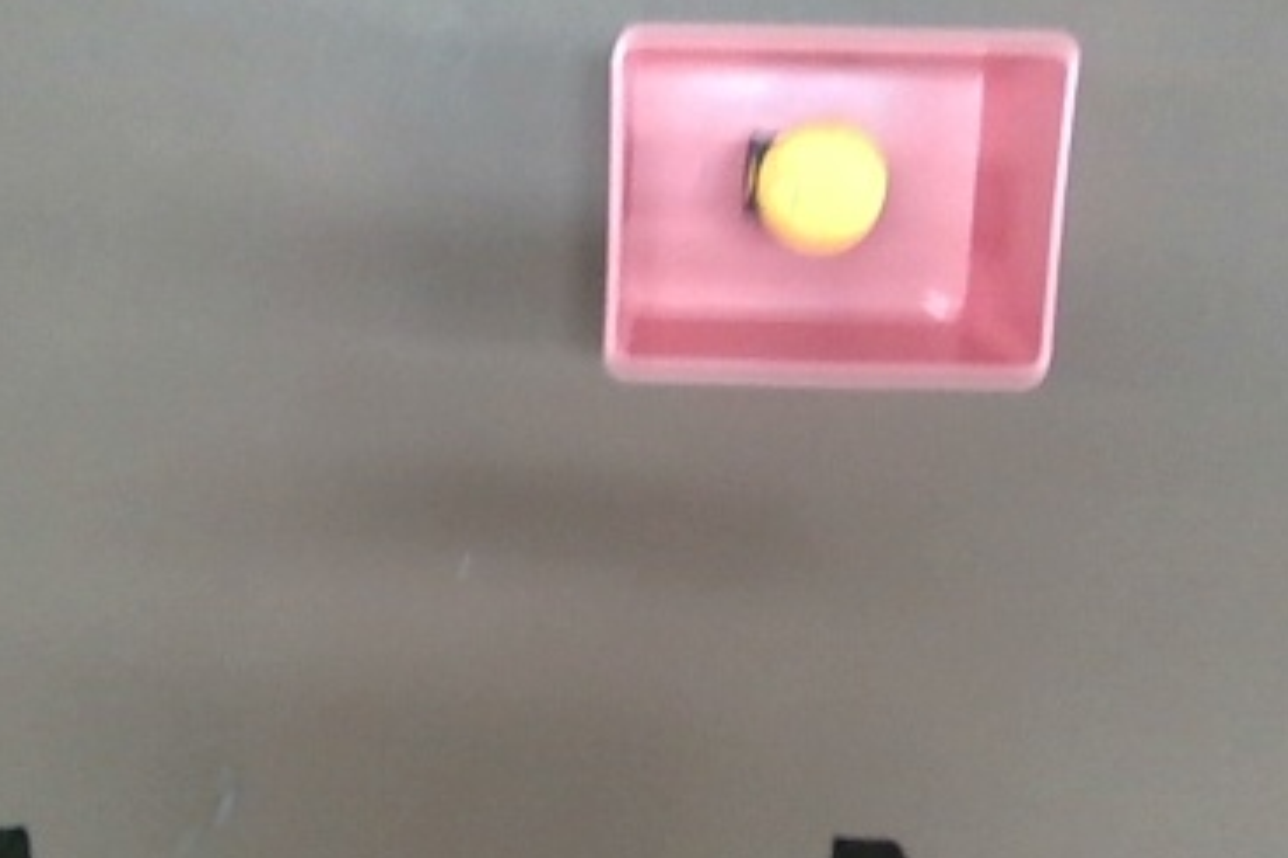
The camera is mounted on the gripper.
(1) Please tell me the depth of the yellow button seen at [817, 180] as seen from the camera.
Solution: Roughly 41.6 cm
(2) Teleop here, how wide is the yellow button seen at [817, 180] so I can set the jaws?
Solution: Roughly 4.2 cm
